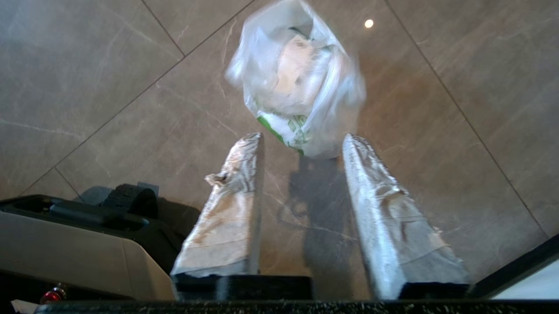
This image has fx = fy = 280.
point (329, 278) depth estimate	668 mm.
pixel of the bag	(297, 83)
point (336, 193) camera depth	642 mm.
